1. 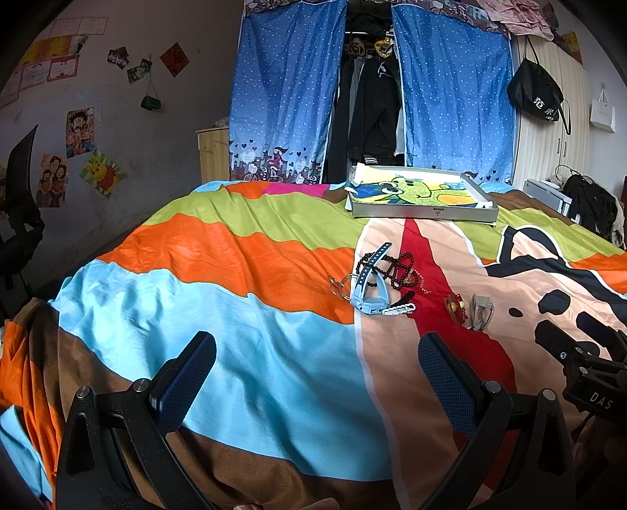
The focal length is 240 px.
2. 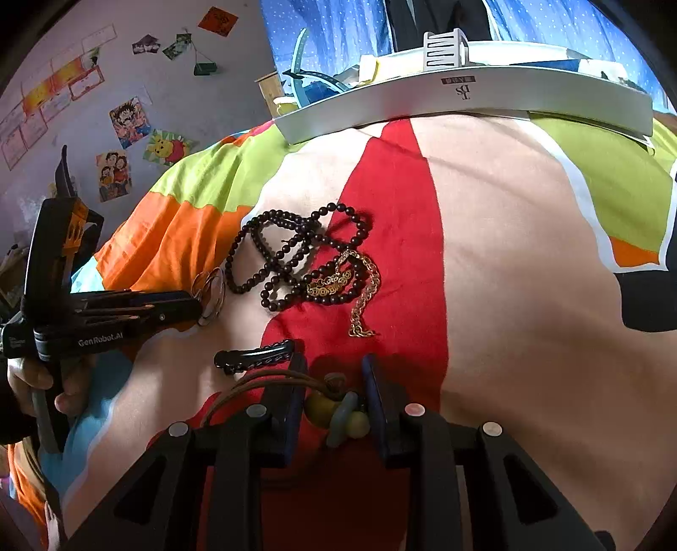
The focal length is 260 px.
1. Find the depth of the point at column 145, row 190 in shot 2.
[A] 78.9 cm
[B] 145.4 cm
[B]
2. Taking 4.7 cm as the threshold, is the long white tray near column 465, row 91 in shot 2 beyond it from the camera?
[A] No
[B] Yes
[B]
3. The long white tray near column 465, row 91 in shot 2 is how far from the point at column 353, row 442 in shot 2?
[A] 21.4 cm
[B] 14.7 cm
[A]
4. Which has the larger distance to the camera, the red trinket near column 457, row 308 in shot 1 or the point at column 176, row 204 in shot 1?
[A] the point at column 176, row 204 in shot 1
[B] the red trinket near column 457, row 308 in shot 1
[A]
